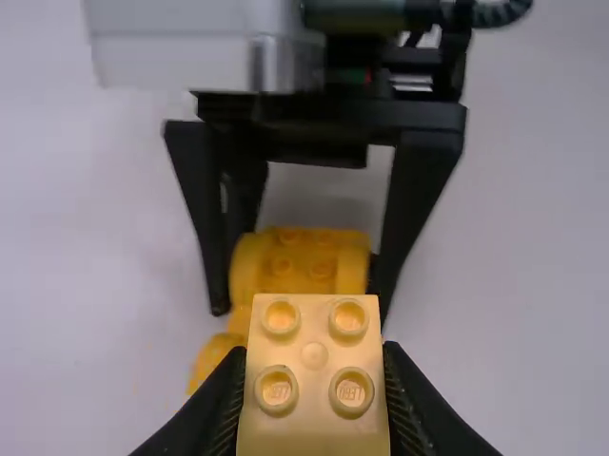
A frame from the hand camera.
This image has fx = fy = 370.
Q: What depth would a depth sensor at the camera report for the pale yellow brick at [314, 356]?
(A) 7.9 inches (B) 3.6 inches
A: B
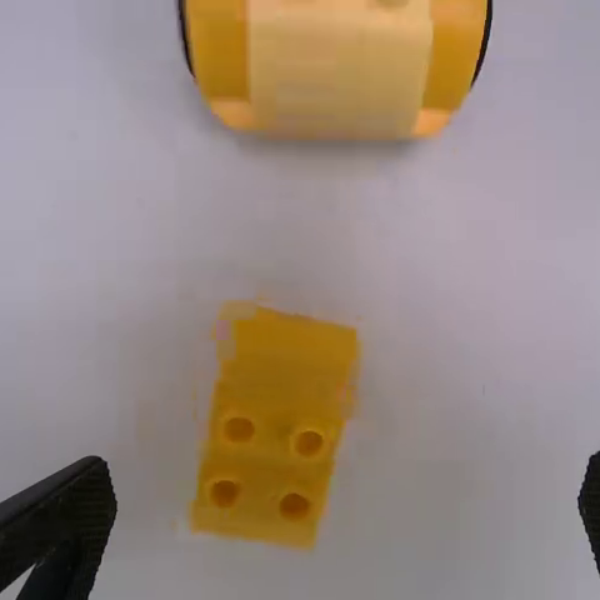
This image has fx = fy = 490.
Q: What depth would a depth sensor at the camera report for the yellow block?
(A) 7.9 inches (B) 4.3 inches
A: B
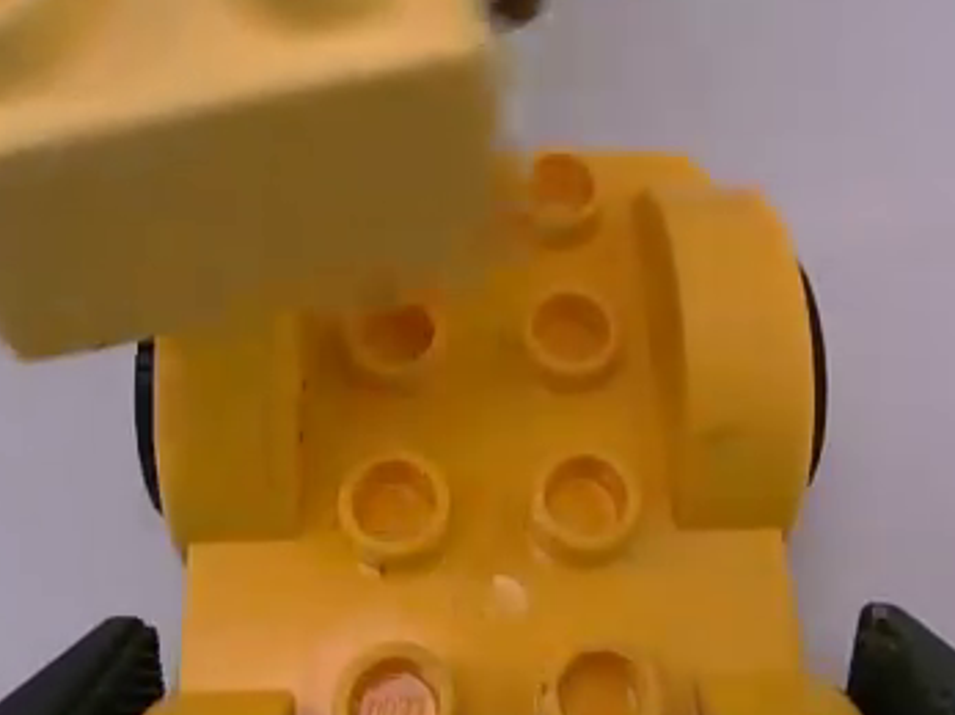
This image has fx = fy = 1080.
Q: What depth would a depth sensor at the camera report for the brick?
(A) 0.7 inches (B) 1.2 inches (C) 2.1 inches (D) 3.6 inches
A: C
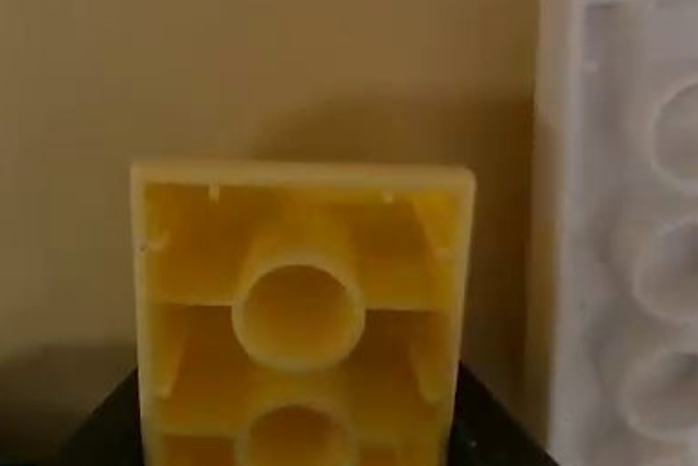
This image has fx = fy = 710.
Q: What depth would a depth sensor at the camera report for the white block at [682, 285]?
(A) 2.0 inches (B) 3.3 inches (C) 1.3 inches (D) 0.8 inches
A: B
